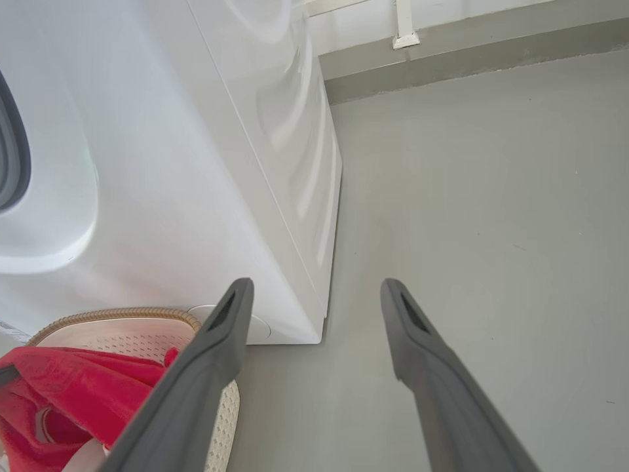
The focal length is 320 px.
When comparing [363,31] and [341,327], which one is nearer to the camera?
[341,327]

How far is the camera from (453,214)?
0.59m

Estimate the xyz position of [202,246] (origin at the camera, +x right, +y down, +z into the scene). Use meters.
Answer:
(-0.107, 0.011, 0.307)

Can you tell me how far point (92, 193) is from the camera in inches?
11.43

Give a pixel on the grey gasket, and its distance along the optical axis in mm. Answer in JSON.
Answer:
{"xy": [12, 150], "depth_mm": 267}

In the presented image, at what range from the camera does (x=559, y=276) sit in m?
0.45

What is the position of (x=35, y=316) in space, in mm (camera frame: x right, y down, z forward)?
(-446, 128, 485)

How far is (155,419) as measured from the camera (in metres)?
0.06

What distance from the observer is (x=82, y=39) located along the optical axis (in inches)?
7.22

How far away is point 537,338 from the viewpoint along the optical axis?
1.313 ft

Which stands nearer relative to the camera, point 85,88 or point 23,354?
point 85,88

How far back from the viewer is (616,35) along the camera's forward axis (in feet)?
2.69

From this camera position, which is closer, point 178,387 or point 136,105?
point 178,387

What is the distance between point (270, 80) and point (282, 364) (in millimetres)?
369

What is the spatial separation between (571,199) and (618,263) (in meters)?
0.14

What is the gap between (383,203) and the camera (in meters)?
0.66

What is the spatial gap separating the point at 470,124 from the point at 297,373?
0.68 m

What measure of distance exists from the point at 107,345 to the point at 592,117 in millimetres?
1001
